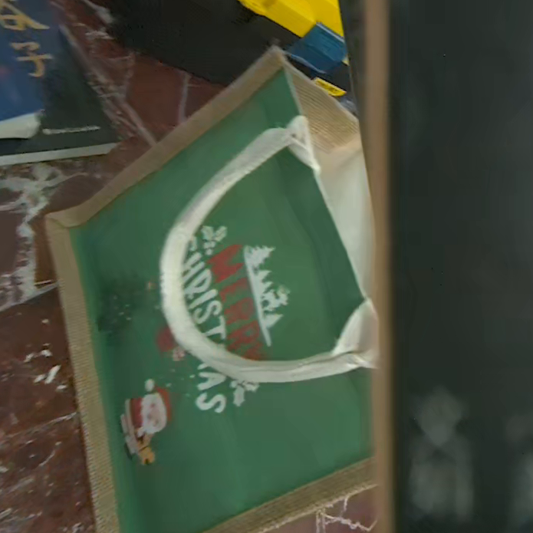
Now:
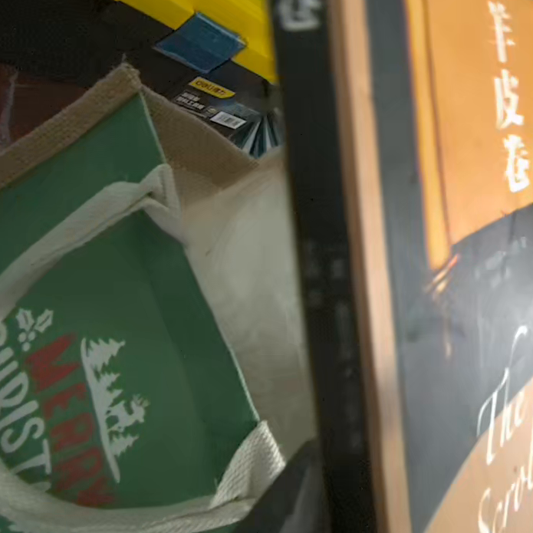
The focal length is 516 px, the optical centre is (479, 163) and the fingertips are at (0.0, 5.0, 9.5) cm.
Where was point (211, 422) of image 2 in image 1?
[332, 302]
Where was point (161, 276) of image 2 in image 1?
[299, 201]
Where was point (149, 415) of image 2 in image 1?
[290, 299]
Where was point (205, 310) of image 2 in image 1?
[330, 222]
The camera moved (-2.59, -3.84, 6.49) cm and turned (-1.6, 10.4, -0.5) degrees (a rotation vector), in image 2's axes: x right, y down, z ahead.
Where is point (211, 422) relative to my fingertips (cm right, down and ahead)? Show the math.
Match in image 1: (332, 302)
Lens distortion: small
Corrected for the turn = (332, 302) rotated by (1.6, -10.4, 0.5) degrees = (224, 294)
Parallax in y = 294 - 422 = -128 px
Pixels from centre = 294 - 163 = 131 px
Depth = (focal length * move down - pixels from centre * move ahead) / parallax = (516 * (-3.84) - 131 * 6.49) / (-128) = (-1981.44 - 850.19) / (-128) = -2831.63 / (-128) = 22.1 cm
Right of the camera: about -11.5 cm
Down from the camera: about 10.4 cm
Offset = (right, down, depth) - fingertips = (-11.5, 10.4, 22.1) - (0.0, 5.0, 9.5) = (-11.5, 5.4, 12.6) cm
Is that point where the fingertips would close? no
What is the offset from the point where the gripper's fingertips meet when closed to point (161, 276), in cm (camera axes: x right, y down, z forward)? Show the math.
Match in image 1: (299, 201)
Lens distortion: small
Corrected for the turn = (299, 201) rotated by (1.6, -10.4, 0.5) degrees = (186, 187)
Parallax in y = 187 - 276 = -89 px
Pixels from centre = 187 - 163 = 24 px
Depth = (focal length * move down - pixels from centre * move ahead) / parallax = (516 * (-3.84) - 24 * 6.49) / (-89) = (-1981.44 - 155.76) / (-89) = -2137.2 / (-89) = 24.0 cm
Right of the camera: about -14.8 cm
Down from the camera: about 4.9 cm
Offset = (right, down, depth) - fingertips = (-14.8, 4.9, 24.0) - (0.0, 5.0, 9.5) = (-14.8, -0.1, 14.5) cm
Is that point where the fingertips would close? no
